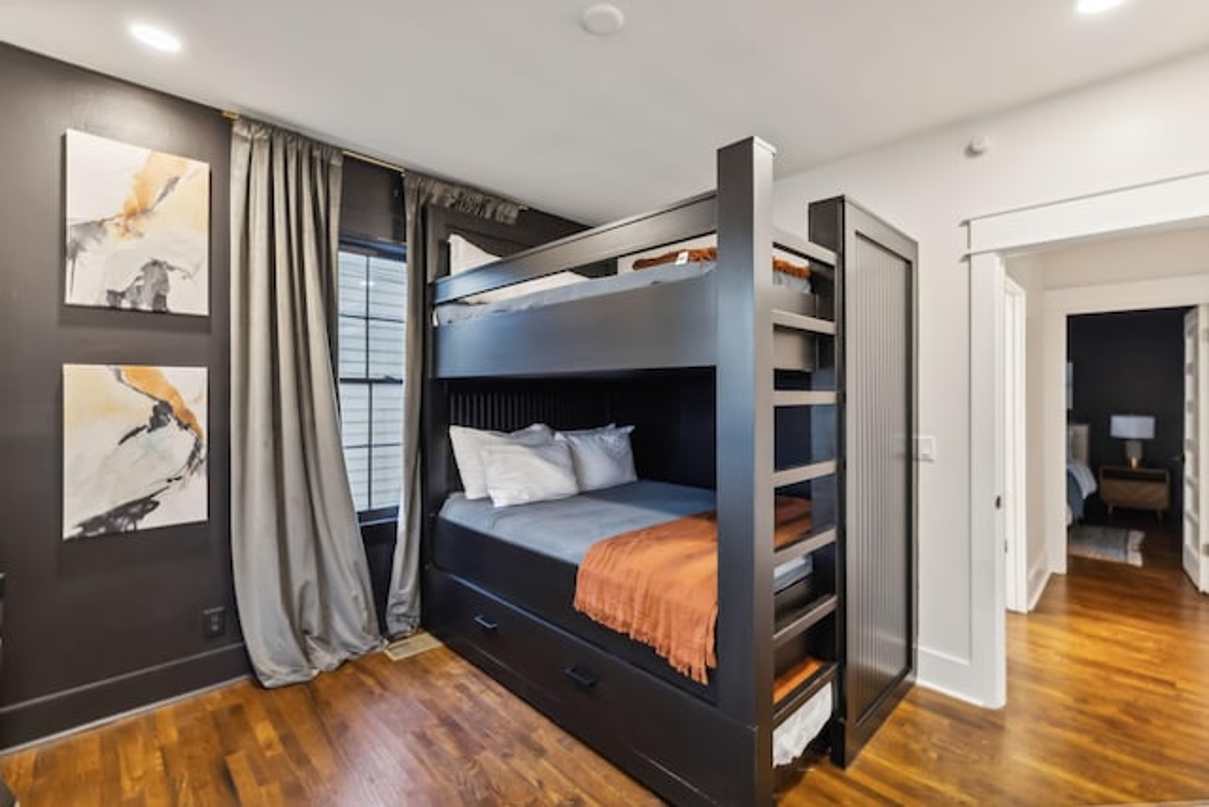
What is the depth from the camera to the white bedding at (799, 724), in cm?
174.0
